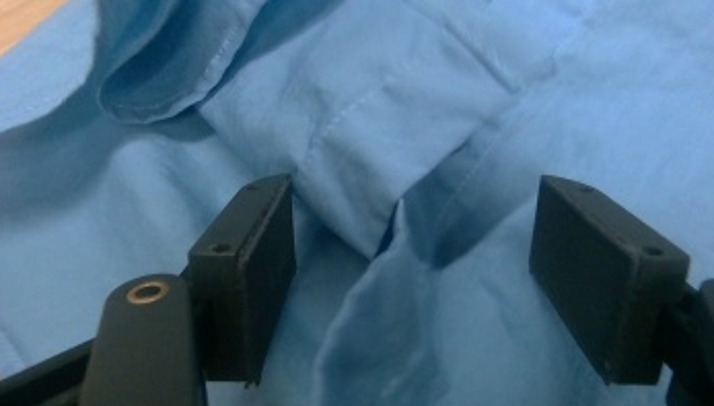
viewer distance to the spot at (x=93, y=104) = 13 cm
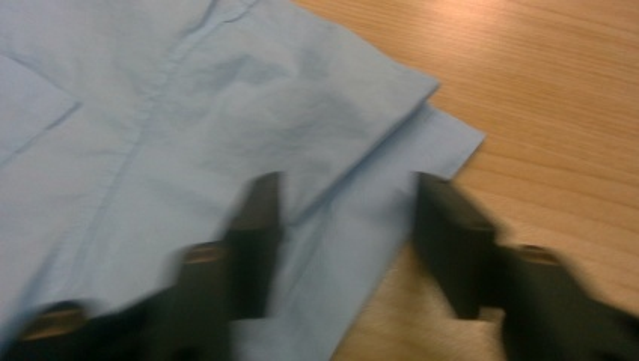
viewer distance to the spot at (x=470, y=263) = 7 cm
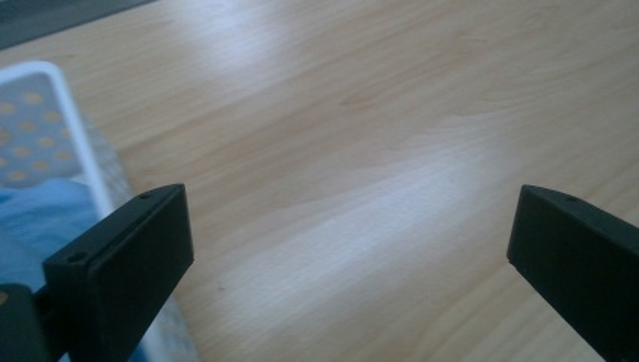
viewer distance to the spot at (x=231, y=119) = 25 cm
